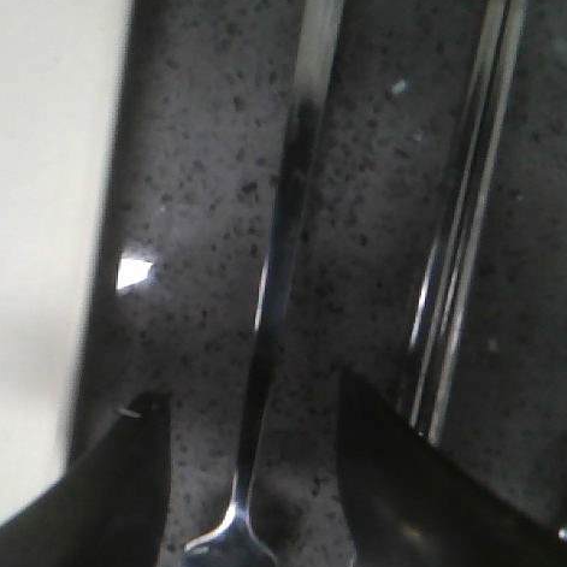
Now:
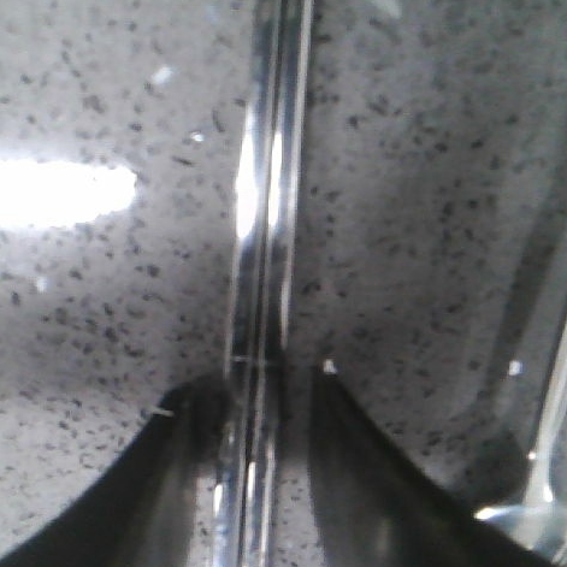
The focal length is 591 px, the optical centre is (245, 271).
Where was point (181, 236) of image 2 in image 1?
[389, 213]
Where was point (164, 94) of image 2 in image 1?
[397, 101]
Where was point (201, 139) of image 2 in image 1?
[419, 138]
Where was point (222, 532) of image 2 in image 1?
hidden
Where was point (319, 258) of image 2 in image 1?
[497, 245]
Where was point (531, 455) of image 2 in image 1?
out of view
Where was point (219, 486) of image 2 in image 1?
hidden
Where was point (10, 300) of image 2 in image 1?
[246, 250]
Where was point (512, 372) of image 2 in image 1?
out of view
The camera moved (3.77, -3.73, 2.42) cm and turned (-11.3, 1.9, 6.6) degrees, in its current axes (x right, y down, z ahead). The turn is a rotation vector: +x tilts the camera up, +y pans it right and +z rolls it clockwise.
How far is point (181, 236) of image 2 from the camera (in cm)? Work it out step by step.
Match in image 1: (389, 213)
Lens distortion: small
Without the rotation = (389, 213) rotated by (11.3, -1.9, -6.6) degrees = (359, 77)
Disparity in x = 359 − 181 = 178 px
Pixels from centre = 359 − 245 = 114 px
Depth = (focal length × move right − pixels from centre × move ahead) ÷ disparity = (591 × 3.77 − 114 × 2.42) ÷ 178 = (2228.07 − 275.88) ÷ 178 = 1952.19 ÷ 178 = 11.0 cm
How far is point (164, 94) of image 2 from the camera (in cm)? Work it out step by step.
Match in image 1: (397, 101)
Lens distortion: small
Without the rotation = (397, 101) rotated by (11.3, -1.9, -6.6) degrees = (359, -50)
Disparity in x = 359 − 164 = 195 px
Pixels from centre = 359 − 245 = 114 px
Depth = (focal length × move right − pixels from centre × move ahead) ÷ disparity = (591 × 3.77 − 114 × 2.42) ÷ 195 = (2228.07 − 275.88) ÷ 195 = 1952.19 ÷ 195 = 10.0 cm
